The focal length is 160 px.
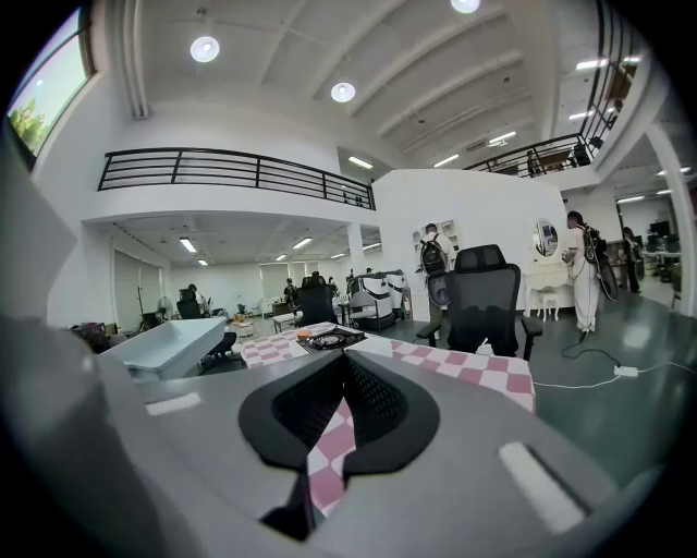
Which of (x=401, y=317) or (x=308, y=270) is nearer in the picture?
(x=401, y=317)

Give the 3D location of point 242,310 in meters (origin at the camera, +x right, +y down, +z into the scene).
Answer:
(-4.233, 1.467, 5.944)

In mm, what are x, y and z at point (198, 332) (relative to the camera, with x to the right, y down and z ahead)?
(-233, 93, 199)

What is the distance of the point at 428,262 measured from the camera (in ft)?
6.950

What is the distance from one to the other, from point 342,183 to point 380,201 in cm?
114.2

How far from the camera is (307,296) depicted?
7.483 ft

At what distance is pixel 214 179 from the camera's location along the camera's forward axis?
2.242 metres

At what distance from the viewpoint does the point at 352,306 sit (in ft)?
9.680

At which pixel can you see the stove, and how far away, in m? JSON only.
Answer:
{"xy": [329, 341], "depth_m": 0.606}

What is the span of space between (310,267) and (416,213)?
4.573 meters

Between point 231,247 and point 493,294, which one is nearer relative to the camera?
point 493,294

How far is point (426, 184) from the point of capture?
3224mm

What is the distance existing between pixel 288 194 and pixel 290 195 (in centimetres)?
4.9

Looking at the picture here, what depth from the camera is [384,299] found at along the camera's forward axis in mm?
3151

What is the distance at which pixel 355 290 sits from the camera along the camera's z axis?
3.270m

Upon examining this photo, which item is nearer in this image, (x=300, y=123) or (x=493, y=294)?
(x=493, y=294)

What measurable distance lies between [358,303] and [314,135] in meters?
4.549

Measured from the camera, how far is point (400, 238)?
381.4 centimetres
